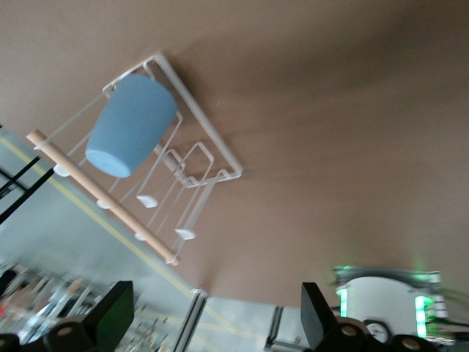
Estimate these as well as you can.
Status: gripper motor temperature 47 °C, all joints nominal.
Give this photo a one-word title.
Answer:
Rack
What is the current distance between the fingertips and the wooden rod at (102, 198)?
Answer:
Around 0.243 m to the wooden rod at (102, 198).
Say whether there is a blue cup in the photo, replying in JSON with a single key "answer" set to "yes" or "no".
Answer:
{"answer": "yes"}
Give the distance from the end effector fingertips to the cup at (132, 125).
Answer:
0.218 m in a straight line.
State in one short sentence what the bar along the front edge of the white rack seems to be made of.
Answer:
The bar seems to be made of wood.
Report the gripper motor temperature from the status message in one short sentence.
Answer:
The gripper motor temperature is 47 °C.
